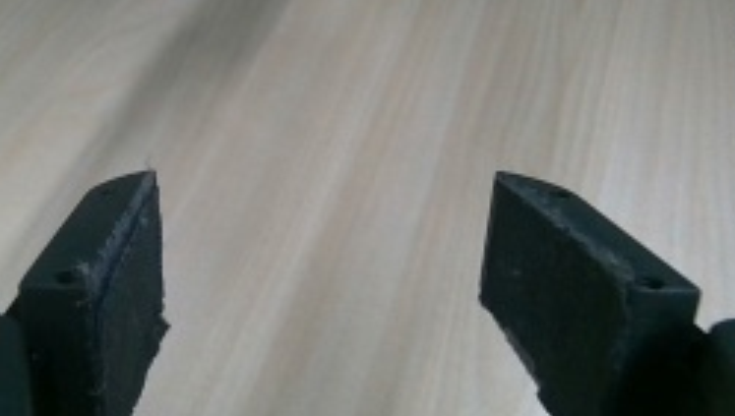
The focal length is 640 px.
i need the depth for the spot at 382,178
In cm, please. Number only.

23.8

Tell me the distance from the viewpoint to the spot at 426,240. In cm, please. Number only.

22.6

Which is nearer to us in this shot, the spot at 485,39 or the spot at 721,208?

spot at 721,208

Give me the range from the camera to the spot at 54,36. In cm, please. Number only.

26.2

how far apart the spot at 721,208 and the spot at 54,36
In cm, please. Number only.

27.1

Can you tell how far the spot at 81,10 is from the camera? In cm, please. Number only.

27.2

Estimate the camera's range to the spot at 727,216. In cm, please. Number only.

24.5

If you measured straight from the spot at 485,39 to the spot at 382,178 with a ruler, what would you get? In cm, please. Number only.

8.9

